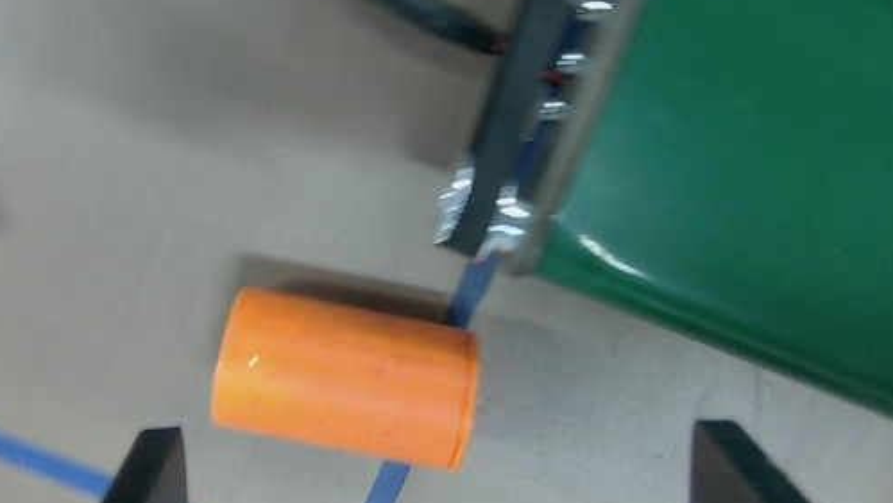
The orange cylinder at pixel (312, 371) left of the gripper? Return a boolean.
Answer: True
Approach-axis distance from fingertips to the orange cylinder at pixel (312, 371), please.
Answer: 0.094 m
